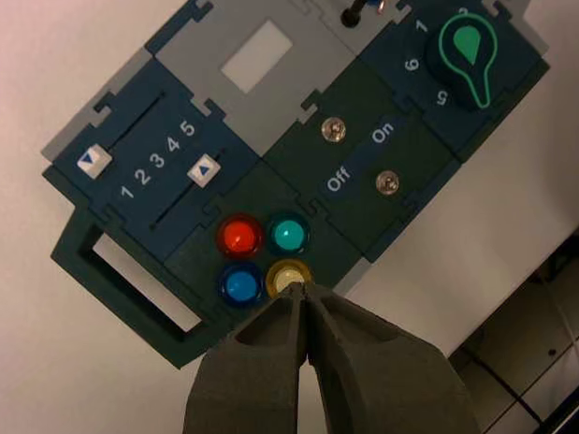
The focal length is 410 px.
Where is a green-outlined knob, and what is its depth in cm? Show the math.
Position in the image: (463, 46)
Edges: (427, 55), (493, 63)
Span in pixels = √((493 - 427)² + (63 - 55)²) = 66 px
Physical span ≈ 4.4 cm
Depth = focal length · physical span / span in pixels = 410 · 4.4 / 66 = 27.3 cm
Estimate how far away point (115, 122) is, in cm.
27.3
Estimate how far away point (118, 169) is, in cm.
27.4
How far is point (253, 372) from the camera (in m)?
0.078
